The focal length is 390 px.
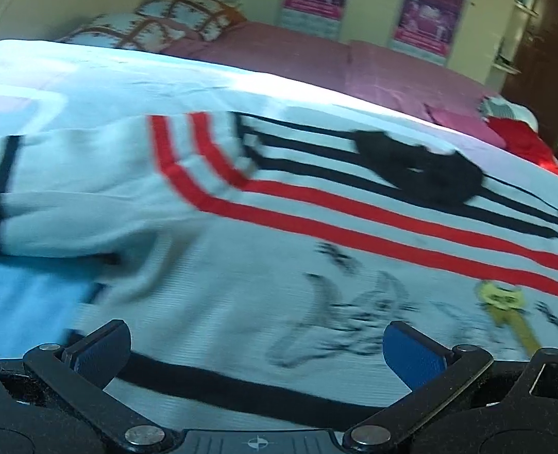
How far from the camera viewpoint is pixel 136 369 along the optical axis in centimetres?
16.9

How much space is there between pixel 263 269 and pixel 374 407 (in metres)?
0.10

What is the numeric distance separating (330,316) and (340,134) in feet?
0.80

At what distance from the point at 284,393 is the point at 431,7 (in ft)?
8.79

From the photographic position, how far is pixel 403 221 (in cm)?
29.8

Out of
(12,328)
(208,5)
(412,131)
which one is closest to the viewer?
(12,328)

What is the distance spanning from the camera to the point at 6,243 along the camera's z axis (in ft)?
0.65

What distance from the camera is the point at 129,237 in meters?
0.23

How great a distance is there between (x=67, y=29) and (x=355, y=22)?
1.85 metres

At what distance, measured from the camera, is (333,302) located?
22.3 centimetres

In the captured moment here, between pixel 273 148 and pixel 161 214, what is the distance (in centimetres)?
14.2

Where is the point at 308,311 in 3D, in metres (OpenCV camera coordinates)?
(0.017, 0.047, 0.215)

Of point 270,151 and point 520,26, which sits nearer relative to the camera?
point 270,151

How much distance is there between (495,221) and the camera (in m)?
0.33

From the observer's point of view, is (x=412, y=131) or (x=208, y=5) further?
(x=208, y=5)

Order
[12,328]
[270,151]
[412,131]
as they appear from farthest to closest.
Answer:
[412,131] > [270,151] > [12,328]

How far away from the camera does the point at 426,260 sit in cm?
26.7

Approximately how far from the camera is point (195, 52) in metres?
1.36

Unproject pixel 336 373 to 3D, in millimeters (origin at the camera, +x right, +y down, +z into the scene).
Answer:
(30, 74, 186)

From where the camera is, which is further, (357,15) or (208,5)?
(357,15)

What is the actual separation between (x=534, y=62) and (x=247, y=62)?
2.73m

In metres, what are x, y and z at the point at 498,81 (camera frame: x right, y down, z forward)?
(1.841, -1.207, 2.716)

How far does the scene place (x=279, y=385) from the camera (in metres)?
0.18
